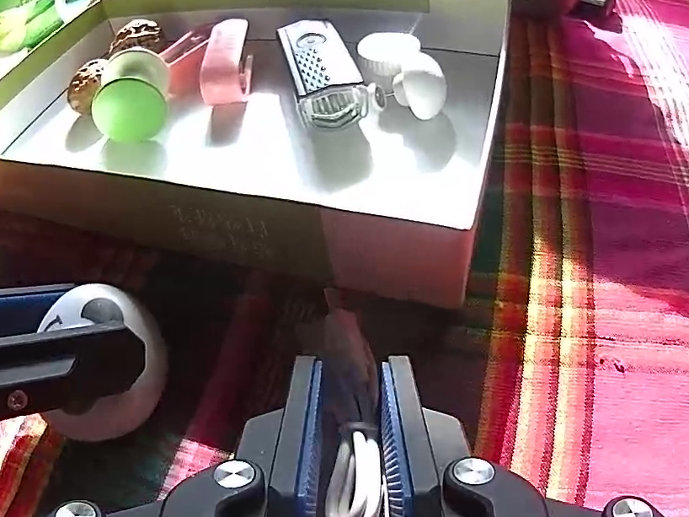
### Looking at a transparency of this image from its reverse side, is the white round gadget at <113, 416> to the left or right?
Right.

### If this photo were rotated 180 degrees, which would then sit nearer the bottom edge, the white round gadget or the pink clip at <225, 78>?
The pink clip.

### After rotating the frame by 180°, which direction from the pink clip, right or left, would you look to find the white cap at <422, 85>?
Left.

### If the arm must approach the white cap at <422, 85> from the side without crossing over the white round gadget in the image, should it come from the right or left?
Right.

### Would the camera flash's light be stronger by the time it reached the white cap at <422, 85> than at the white round gadget?
No.

